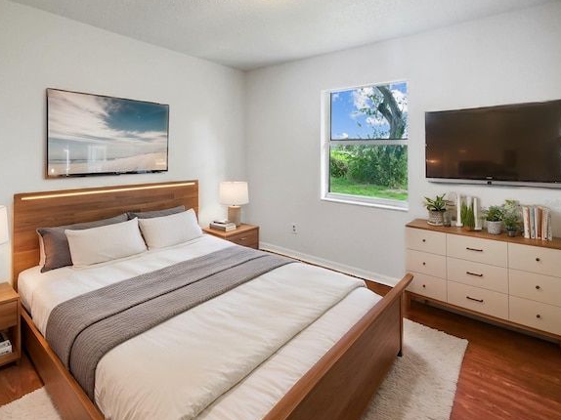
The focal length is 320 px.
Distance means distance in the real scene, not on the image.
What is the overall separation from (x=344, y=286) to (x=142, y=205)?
2.26 m

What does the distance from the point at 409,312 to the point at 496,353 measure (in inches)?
29.2

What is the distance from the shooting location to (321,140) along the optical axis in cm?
394

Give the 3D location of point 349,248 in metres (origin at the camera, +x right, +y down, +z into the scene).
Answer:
(0.81, 0.45, 3.83)

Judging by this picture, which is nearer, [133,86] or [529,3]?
[529,3]

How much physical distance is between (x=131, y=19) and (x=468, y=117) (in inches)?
120

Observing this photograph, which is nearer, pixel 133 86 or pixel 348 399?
pixel 348 399

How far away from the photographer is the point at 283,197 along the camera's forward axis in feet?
14.3

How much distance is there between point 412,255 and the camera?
2.98 metres

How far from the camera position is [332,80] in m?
3.72

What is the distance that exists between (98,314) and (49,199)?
4.90 ft

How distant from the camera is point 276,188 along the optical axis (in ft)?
14.5

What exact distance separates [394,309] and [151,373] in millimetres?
1496

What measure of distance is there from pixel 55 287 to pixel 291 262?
1698 millimetres

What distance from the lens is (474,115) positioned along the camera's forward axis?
2823mm

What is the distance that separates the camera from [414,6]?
8.40ft

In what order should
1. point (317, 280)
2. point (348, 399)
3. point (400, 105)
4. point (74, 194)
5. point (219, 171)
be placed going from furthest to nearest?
point (219, 171)
point (400, 105)
point (74, 194)
point (317, 280)
point (348, 399)

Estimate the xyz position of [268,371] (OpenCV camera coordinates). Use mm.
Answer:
(-55, 706, 1411)

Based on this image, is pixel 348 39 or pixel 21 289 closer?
pixel 21 289

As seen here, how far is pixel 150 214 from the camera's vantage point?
3.22 m

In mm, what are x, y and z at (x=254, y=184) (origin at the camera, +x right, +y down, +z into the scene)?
(-380, -377, 4649)

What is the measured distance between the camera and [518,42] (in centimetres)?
266

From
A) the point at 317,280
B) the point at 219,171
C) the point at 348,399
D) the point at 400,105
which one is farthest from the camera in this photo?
the point at 219,171
